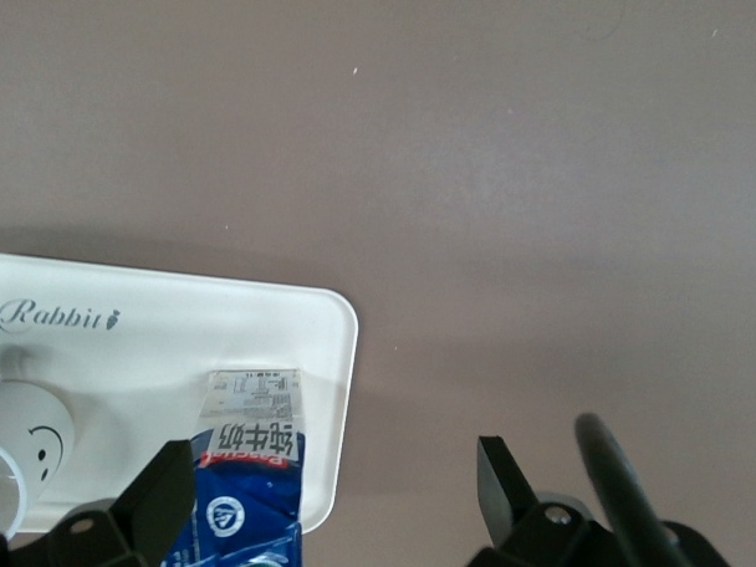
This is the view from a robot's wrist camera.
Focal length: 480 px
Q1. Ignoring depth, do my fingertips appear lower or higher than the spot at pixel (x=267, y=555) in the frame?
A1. Higher

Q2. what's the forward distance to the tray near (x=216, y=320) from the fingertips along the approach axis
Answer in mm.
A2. 227 millimeters

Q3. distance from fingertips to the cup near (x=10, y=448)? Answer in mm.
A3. 260 millimeters

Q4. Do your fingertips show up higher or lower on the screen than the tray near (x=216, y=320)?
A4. Lower

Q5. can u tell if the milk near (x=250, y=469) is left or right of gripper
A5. Left

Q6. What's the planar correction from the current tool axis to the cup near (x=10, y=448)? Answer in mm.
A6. 213 millimeters to the left; 68 millimeters down

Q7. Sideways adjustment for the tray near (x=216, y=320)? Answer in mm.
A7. 109 millimeters to the left

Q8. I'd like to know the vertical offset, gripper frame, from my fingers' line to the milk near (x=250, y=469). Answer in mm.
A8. 54 millimeters down

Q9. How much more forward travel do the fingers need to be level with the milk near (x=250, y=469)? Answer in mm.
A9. 81 millimeters

